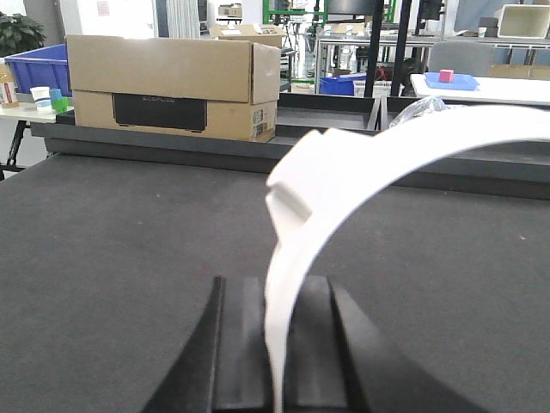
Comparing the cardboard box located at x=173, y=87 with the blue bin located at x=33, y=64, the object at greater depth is the blue bin.
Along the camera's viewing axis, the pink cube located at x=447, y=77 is 2069 millimeters out.
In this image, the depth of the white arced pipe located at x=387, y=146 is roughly 92 millimeters.
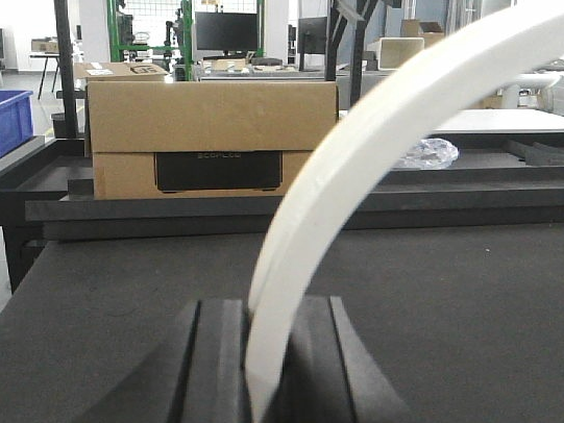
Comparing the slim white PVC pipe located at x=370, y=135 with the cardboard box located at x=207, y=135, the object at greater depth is the cardboard box.
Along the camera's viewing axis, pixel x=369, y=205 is 1000 millimeters out.
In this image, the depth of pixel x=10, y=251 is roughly 1301 millimeters.
